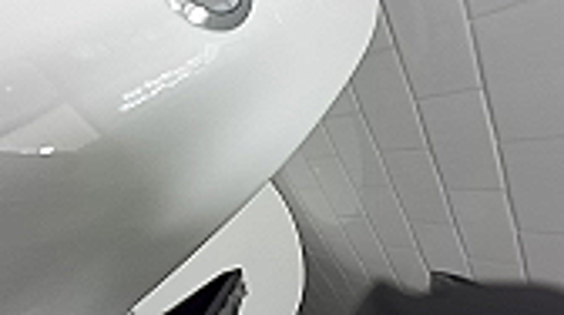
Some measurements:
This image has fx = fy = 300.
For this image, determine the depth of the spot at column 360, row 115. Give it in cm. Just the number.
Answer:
45.7
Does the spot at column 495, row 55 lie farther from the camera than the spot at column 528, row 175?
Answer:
no
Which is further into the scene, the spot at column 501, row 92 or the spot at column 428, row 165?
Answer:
spot at column 428, row 165
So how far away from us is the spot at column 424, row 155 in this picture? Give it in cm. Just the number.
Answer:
43.9
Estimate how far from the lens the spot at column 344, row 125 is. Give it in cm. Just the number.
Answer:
48.9
